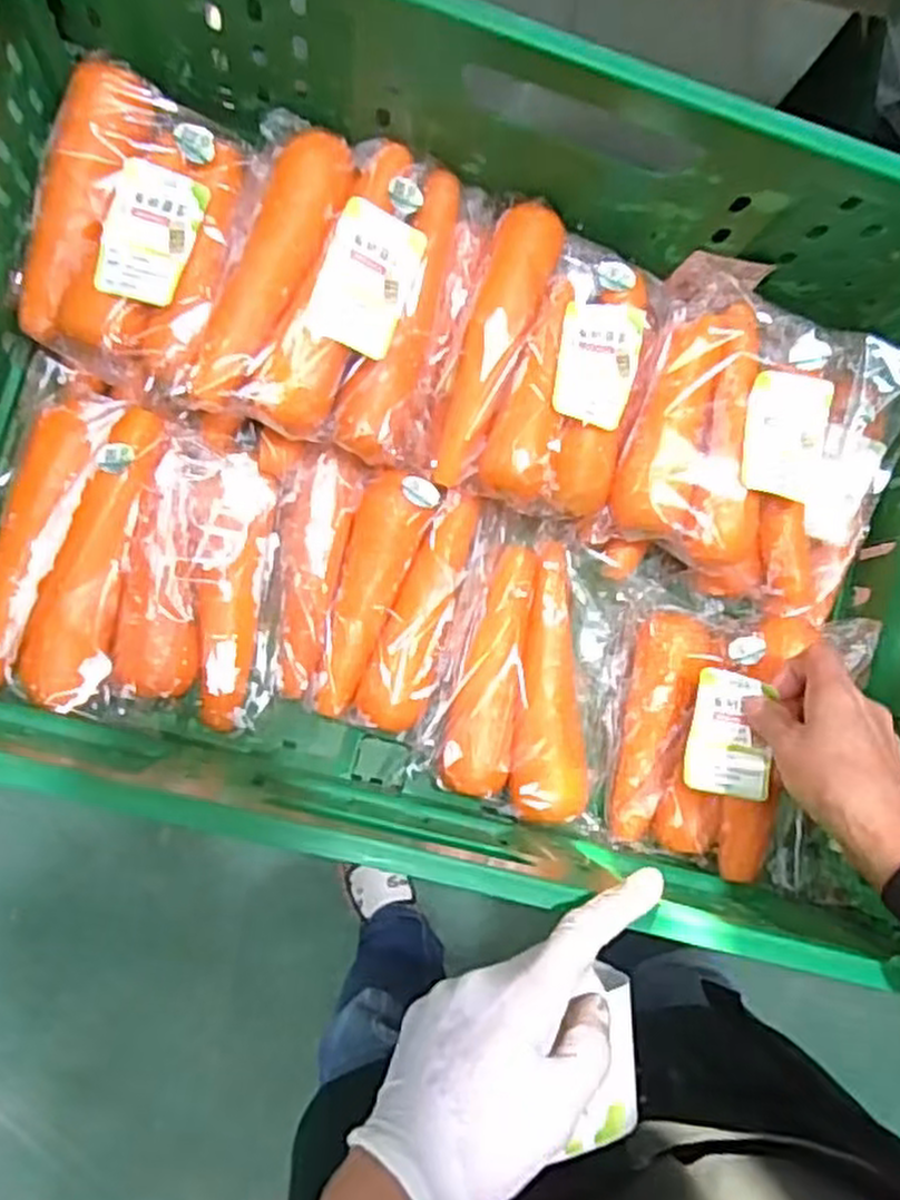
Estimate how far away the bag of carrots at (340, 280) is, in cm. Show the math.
Edges: (393, 141), (296, 441)
Actual span ≈ 18.8 cm
Span in the image = √((393 - 296)² + (441 - 141)²) = 315 px
Focal length ≈ 840 px
Depth = focal length × actual span / span in the image = 840 × 18.8 / 315 = 50.1 cm
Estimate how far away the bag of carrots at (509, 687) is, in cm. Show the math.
Edges: (568, 529), (482, 801)
Actual span ≈ 19.0 cm
Span in the image = √((568 - 482)² + (801 - 529)²) = 285 px
Depth = focal length × actual span / span in the image = 840 × 19.0 / 285 = 56.0 cm
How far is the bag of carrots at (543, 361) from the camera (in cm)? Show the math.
Edges: (586, 240), (509, 506)
Actual span ≈ 17.4 cm
Span in the image = √((586 - 509)² + (506 - 240)²) = 277 px
Depth = focal length × actual span / span in the image = 840 × 17.4 / 277 = 52.8 cm
